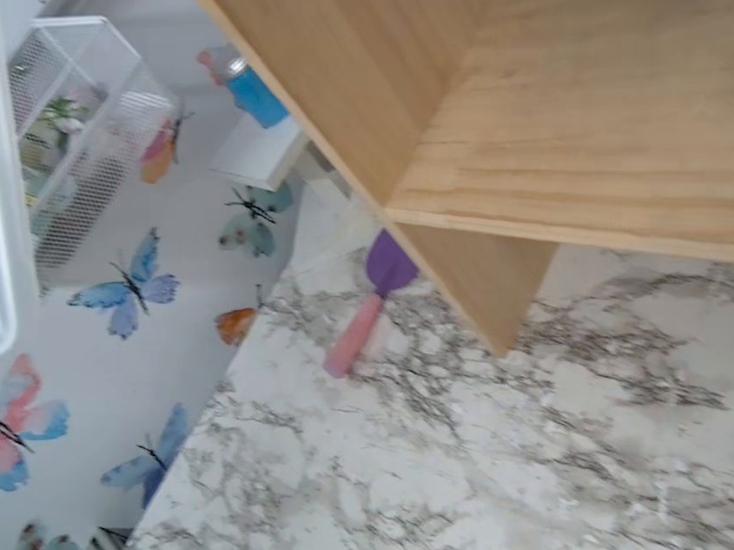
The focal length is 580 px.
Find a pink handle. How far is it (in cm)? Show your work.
Location: (347, 347)
Edge pixels: (332, 376), (377, 294)
Span in the image = sqrt((377 - 332)^2 + (376 - 294)^2) = 94 px
Actual span: about 10.4 cm
Depth = focal length * actual span / span in the image = 580 * 10.4 / 94 = 64.2 cm
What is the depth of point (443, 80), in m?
0.423
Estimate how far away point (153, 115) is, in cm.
57.1
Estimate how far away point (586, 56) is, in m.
0.355
